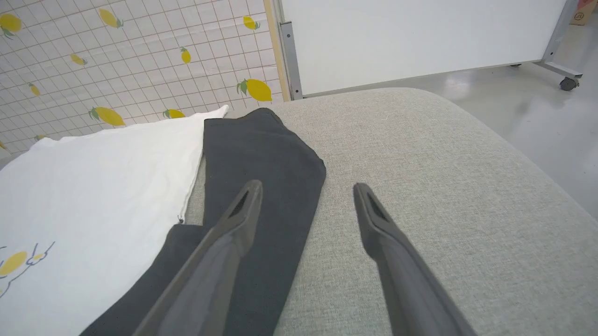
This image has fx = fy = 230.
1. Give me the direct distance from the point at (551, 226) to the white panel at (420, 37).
It comes to 921 mm.
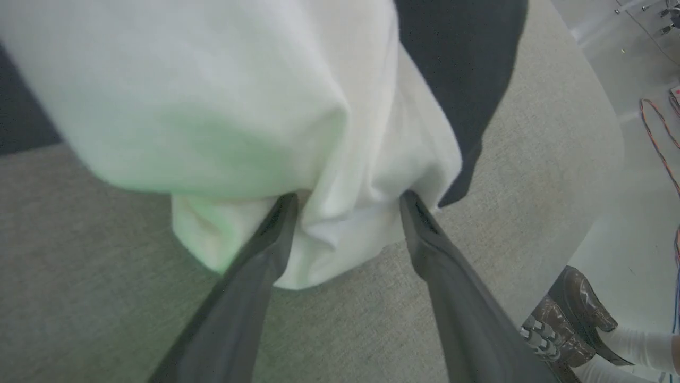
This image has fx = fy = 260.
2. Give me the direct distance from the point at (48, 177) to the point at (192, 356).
It comes to 90 mm.
